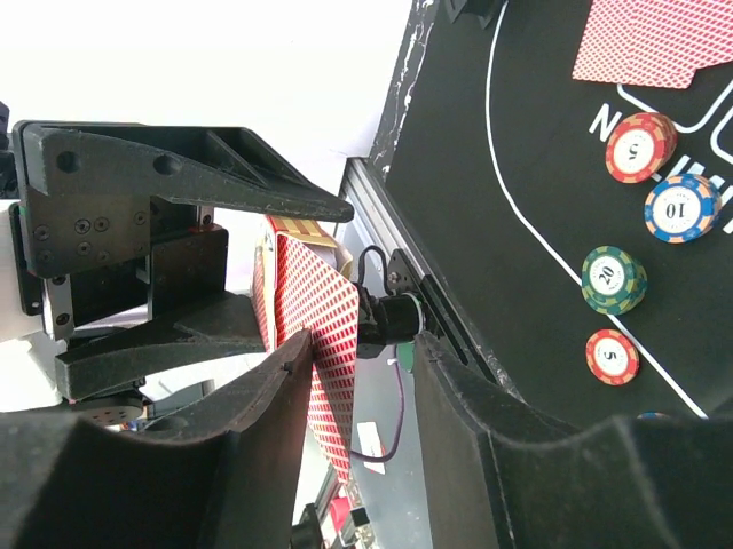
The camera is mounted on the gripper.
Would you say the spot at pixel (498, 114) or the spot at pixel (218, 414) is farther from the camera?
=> Probably the spot at pixel (498, 114).
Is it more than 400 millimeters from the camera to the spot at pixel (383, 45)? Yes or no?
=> Yes.
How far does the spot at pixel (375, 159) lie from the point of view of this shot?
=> The spot at pixel (375, 159) sits about 670 millimeters away.
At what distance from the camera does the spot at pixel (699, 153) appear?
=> It's roughly 267 millimeters from the lens.
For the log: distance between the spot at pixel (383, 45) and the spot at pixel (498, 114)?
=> About 278 millimeters, straight-line.
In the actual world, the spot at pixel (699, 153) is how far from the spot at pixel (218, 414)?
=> Around 311 millimeters, point to point.
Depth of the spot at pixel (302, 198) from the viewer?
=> It's roughly 193 millimeters from the lens.
